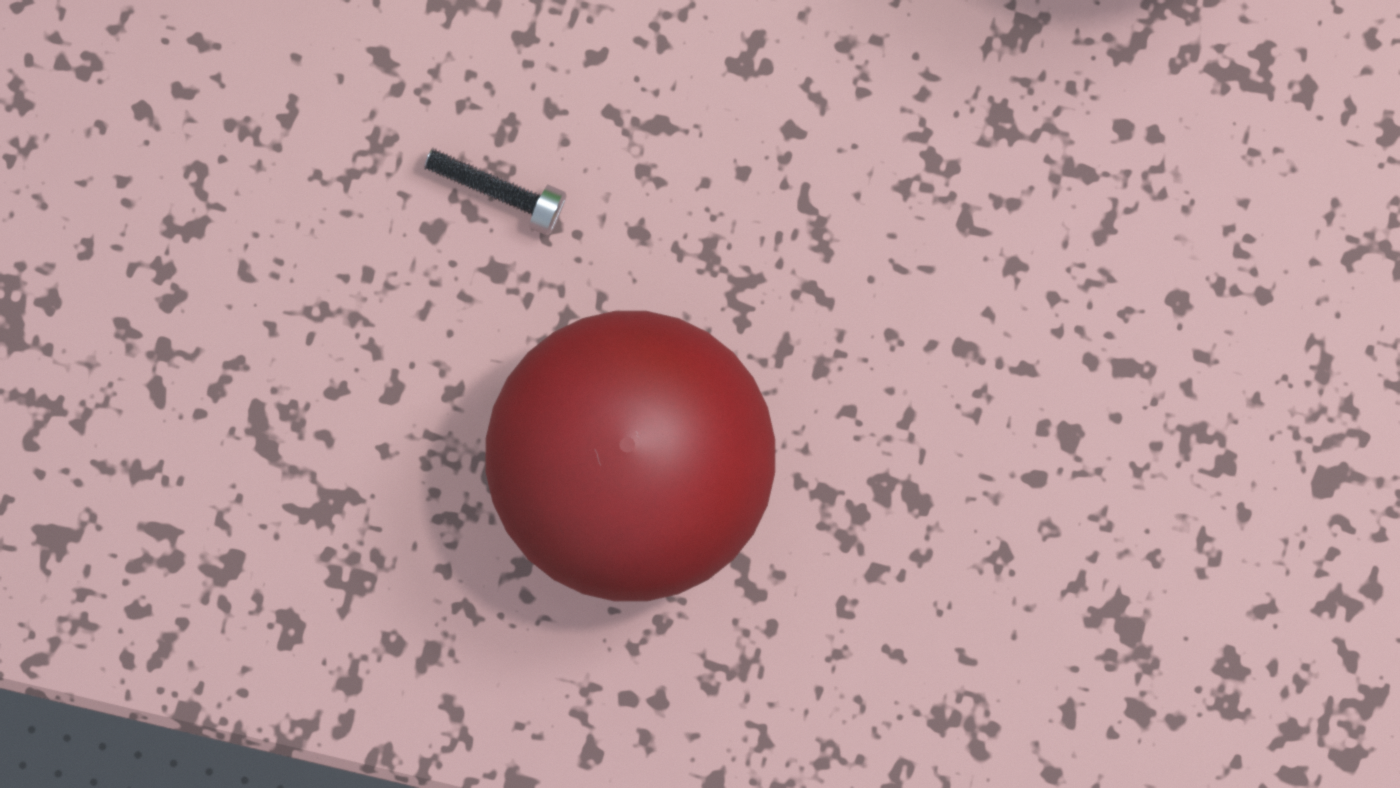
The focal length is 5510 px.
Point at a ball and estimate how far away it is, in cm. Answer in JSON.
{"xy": [630, 456], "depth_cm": 104.4}
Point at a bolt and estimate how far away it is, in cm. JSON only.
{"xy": [501, 189], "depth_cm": 109.9}
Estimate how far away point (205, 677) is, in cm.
109.8
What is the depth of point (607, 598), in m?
1.067
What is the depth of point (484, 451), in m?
1.101
